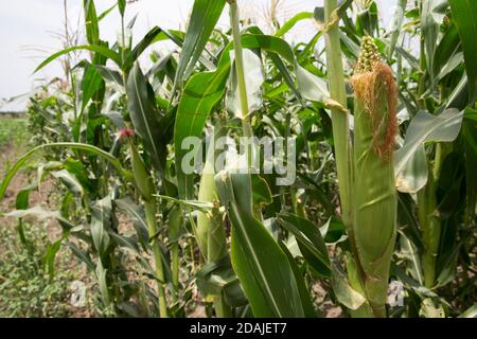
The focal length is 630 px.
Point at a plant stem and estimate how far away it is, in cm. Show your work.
Position in the image: (156, 256)
Edges: (148, 202), (164, 317)
Size in pixels = sqrt((164 - 148)**2 + (317 - 202)**2) = 116 px
True size ~ 21.9 cm
Depth = focal length * true size / size in pixels = 630 * 21.9 / 116 = 118.9 cm
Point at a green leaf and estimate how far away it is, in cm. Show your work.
Position in the image: (258, 253)
Edges: (225, 173), (283, 316)
Size in pixels = sqrt((283 - 225)**2 + (316 - 173)**2) = 154 px
True size ~ 18.6 cm
Depth = focal length * true size / size in pixels = 630 * 18.6 / 154 = 76.1 cm
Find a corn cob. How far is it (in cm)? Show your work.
Position in the image: (374, 172)
Edges: (368, 36), (376, 316)
Size in pixels = sqrt((376 - 368)**2 + (316 - 36)**2) = 280 px
True size ~ 32.2 cm
Depth = focal length * true size / size in pixels = 630 * 32.2 / 280 = 72.5 cm
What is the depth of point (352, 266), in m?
0.765
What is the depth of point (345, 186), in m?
0.745
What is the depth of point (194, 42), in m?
0.763
